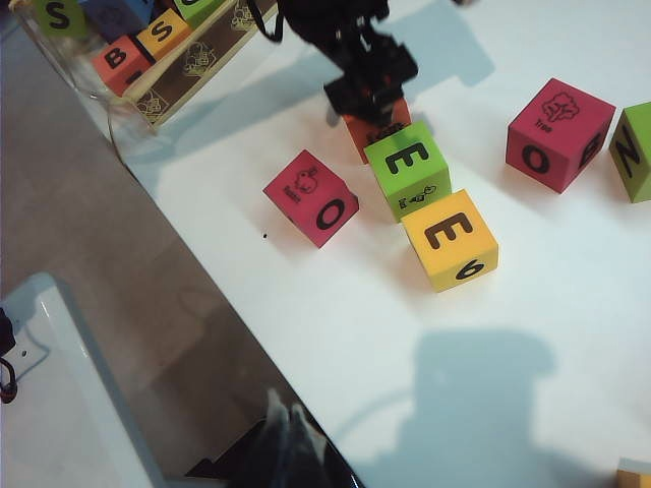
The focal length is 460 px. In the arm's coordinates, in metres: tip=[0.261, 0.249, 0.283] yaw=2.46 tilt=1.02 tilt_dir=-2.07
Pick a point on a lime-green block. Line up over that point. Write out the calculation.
Lime-green block: pixel (409, 168)
Spot straight below the gripper: (427, 454)
Offset right in the image ≈ 0.006 m (measured in the arm's xy plane; from this camera angle, the point appears left of the landing spot)
Offset up in the image ≈ 0.196 m
Image right, in the arm's axes = (cos(yaw), sin(yaw)) = (cos(2.46), sin(2.46)) = (-0.777, 0.630)
Image up, in the arm's axes = (-sin(yaw), cos(yaw)) = (-0.630, -0.777)
Move = offset right × image right + offset up × image up = 0.006 × (-0.777, 0.630) + 0.196 × (-0.630, -0.777) = (-0.128, -0.149) m
New position = tip + move = (0.261, 0.249) + (-0.128, -0.149) = (0.133, 0.100) m
Length of the move = √((-0.128)² + (-0.149)²) = 0.196 m
Lined up before moving (within 0.02 m)? 0.196 ≥ 0.02, so no
